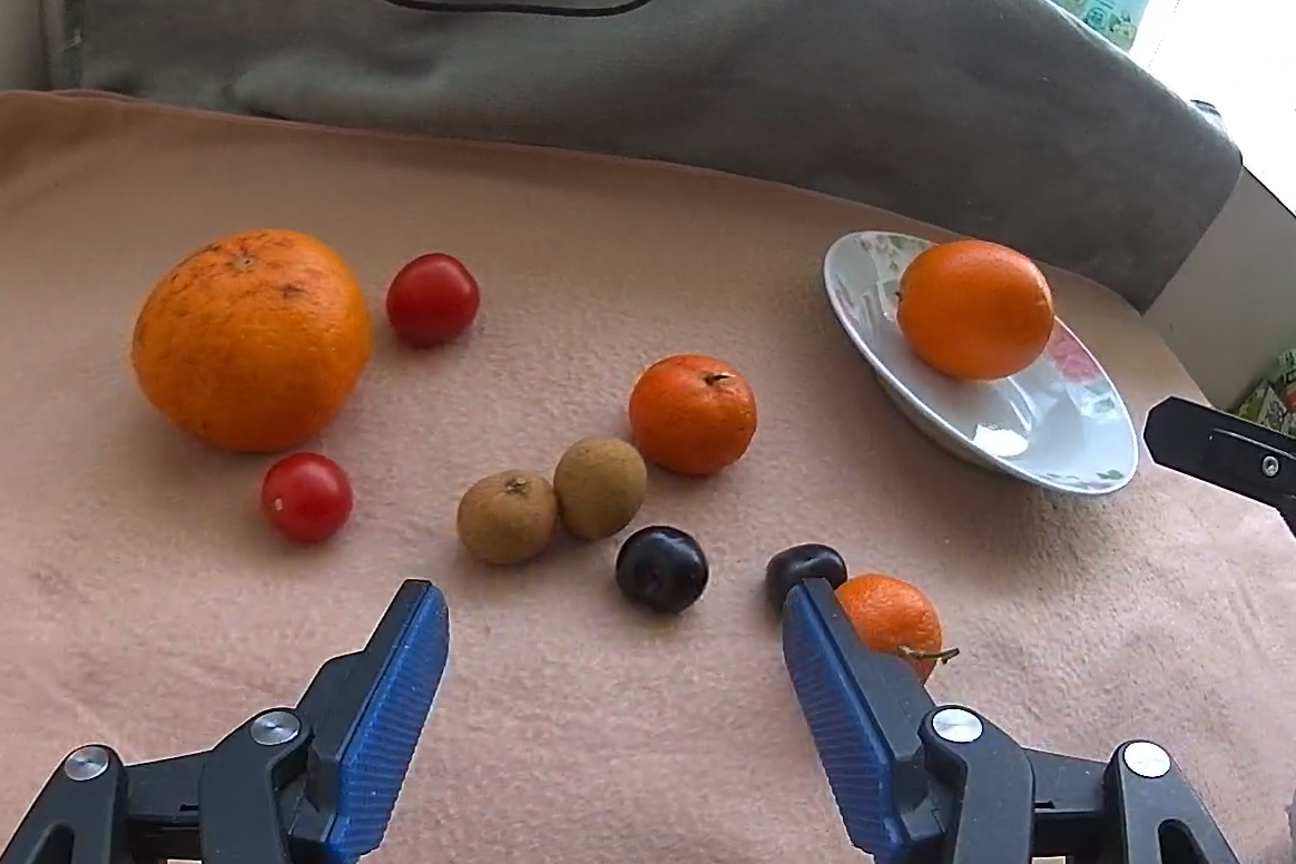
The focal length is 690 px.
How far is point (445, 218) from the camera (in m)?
0.289
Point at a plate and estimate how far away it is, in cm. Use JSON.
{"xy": [1052, 425], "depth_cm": 28.7}
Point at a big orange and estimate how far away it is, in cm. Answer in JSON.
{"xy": [248, 351], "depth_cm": 15.8}
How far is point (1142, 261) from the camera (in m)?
0.432
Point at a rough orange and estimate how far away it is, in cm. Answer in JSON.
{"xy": [694, 415], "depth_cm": 20.5}
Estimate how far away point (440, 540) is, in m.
0.182
